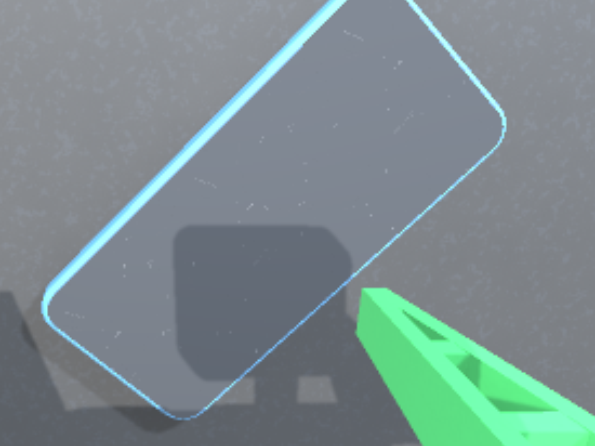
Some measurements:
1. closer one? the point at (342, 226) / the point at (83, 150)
the point at (83, 150)
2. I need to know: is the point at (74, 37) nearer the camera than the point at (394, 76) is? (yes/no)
yes
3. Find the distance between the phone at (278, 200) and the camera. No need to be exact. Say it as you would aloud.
one hundred seventy millimetres
